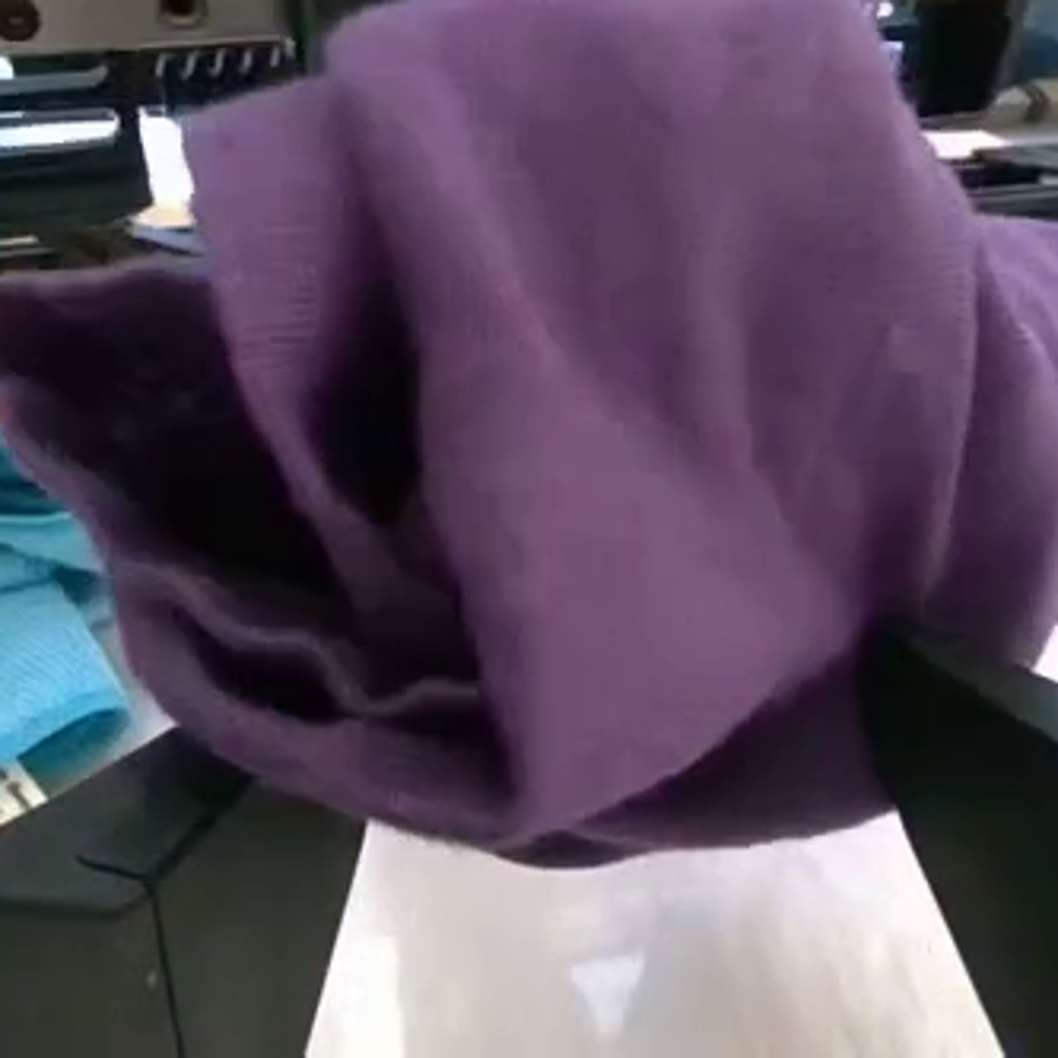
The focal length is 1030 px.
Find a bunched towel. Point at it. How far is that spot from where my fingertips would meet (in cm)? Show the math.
Where the fingertips would meet: at (637, 667), depth ≈ 10.9 cm
Bunched towel: at (586, 392), depth ≈ 7.5 cm
Ahead = object depth - fingertip depth = 7.5 - 10.9 = -3.4 cm
Right of the fingertips ≈ -0.7 cm
Down from the fingertips ≈ -2.6 cm
Total distance = √(ahead² + right² + down²) = √((-3.4)² + (-0.7)² + (-2.6)²) = 4.3 cm
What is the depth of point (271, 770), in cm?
7.1
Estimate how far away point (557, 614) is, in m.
0.072
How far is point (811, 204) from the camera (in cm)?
8.1
